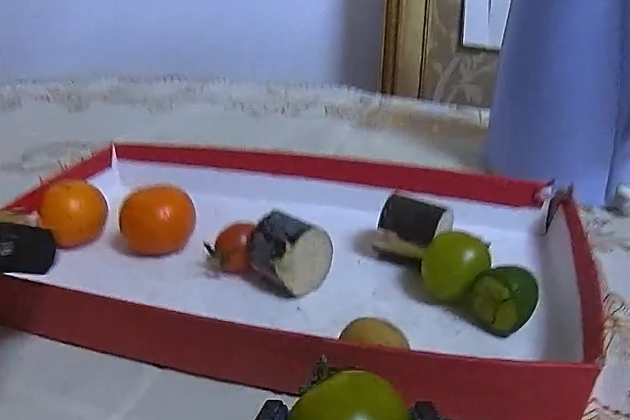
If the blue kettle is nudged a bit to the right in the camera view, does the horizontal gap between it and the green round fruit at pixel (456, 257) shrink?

No

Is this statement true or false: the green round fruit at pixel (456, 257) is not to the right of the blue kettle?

True

